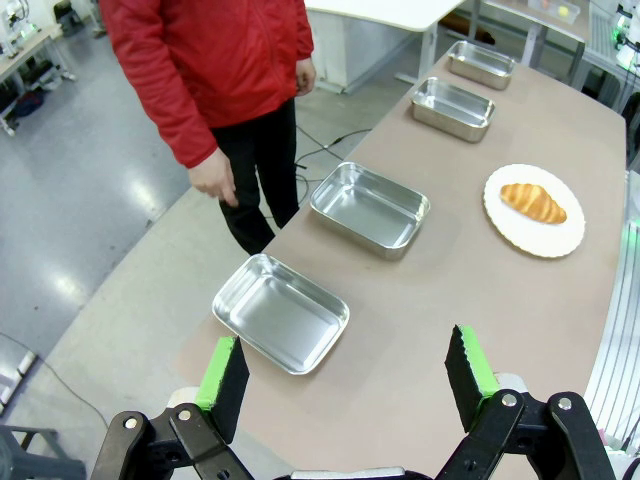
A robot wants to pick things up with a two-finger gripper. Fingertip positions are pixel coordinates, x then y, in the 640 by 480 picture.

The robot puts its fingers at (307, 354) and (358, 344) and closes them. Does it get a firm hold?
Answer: No

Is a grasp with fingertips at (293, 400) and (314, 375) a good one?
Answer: No

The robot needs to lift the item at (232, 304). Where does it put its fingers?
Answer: [[275, 313], [299, 269]]

